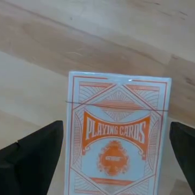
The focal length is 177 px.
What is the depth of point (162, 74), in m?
0.130
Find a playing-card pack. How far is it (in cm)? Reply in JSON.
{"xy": [116, 108], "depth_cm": 10.9}
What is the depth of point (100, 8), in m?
0.126
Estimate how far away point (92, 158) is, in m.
0.114
